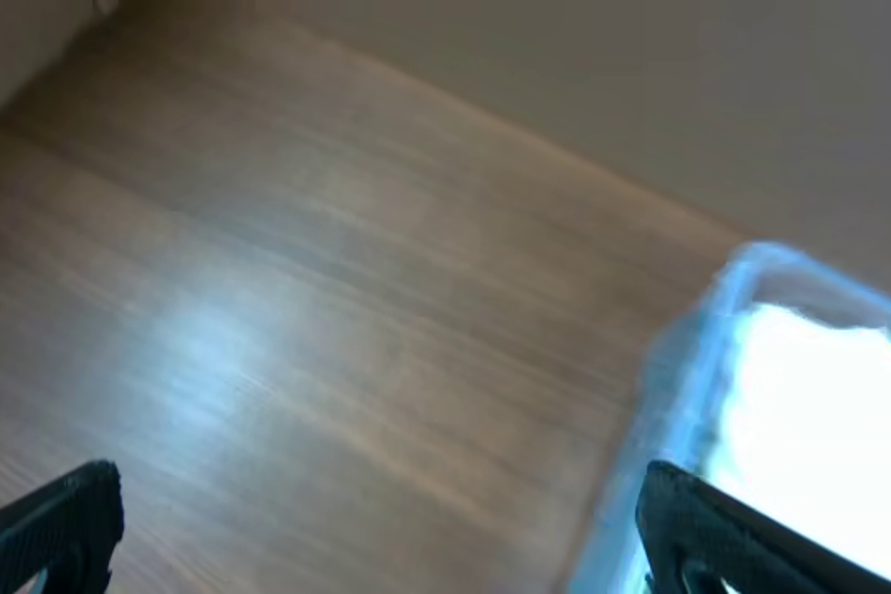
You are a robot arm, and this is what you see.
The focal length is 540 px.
### For alignment with the container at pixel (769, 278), would you move the gripper left or right?
right

### Along the direction of approach, how far does the container lie ahead of the tips, in millimeters? Roughly is fine. Just the number.
295

